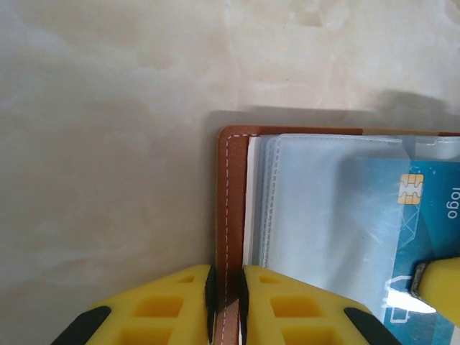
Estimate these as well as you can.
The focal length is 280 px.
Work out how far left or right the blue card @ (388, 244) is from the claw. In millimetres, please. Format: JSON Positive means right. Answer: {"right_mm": 61}
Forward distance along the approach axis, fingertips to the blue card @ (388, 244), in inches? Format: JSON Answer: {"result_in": 0.6}
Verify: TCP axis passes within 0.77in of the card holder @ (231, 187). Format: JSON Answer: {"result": false}
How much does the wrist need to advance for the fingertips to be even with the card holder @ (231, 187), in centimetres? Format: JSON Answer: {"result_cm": 0.8}
